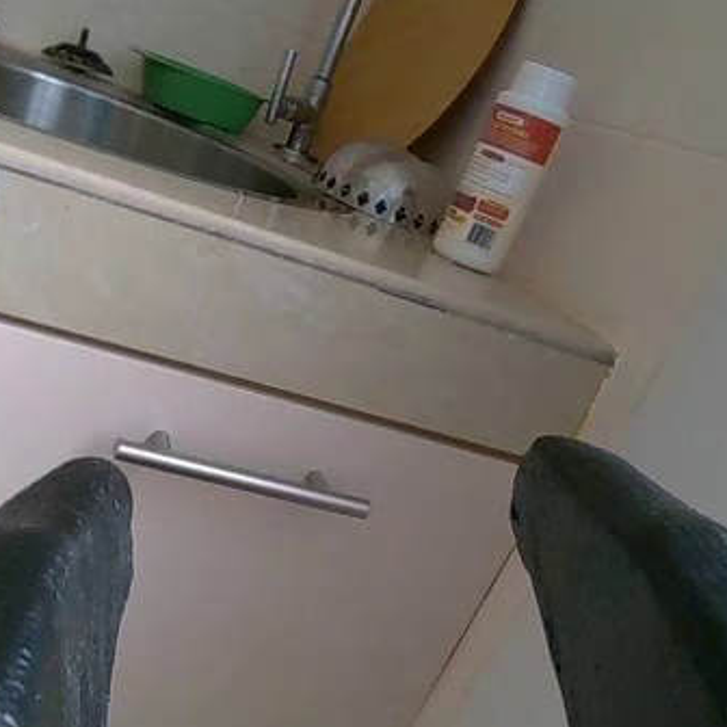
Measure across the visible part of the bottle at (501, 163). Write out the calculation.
Real span ≈ 4.9 cm
Edge pixels: (475, 151), (540, 181)
Apparent span = √((540 − 475)² + (181 − 151)²) = 72 px
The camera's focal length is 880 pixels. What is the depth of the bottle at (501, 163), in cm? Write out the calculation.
Distance = focal length × real span ÷ apparent span = 880 × 4.9 ÷ 72 = 59.9 cm
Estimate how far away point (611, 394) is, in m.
0.538
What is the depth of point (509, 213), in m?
0.608
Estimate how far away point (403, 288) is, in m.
0.488
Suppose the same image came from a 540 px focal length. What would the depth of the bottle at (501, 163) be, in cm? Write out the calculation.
Distance = focal length × real span ÷ apparent span = 540 × 4.9 ÷ 72 = 36.8 cm
